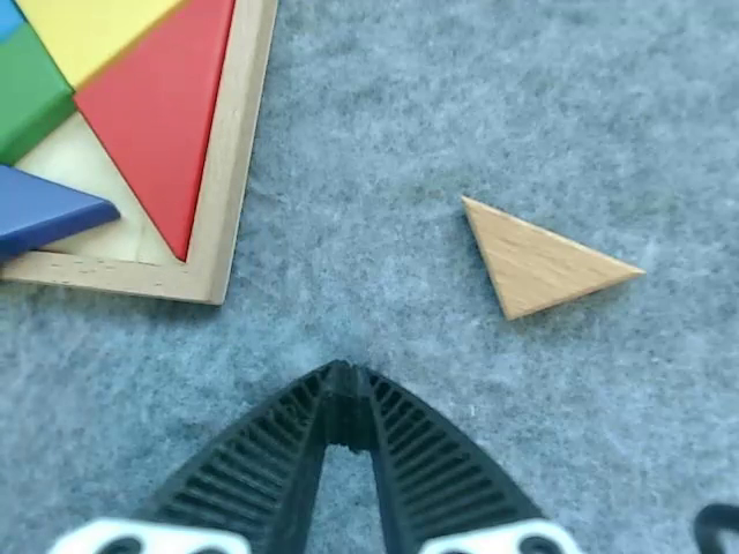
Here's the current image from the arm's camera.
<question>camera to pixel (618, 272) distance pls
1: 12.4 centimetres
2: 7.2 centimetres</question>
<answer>1</answer>
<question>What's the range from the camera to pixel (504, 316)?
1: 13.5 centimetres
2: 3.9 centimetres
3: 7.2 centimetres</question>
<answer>1</answer>
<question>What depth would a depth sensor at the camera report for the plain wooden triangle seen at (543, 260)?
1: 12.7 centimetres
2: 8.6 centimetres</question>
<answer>1</answer>
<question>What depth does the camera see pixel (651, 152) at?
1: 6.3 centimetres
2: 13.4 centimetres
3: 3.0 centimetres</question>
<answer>2</answer>
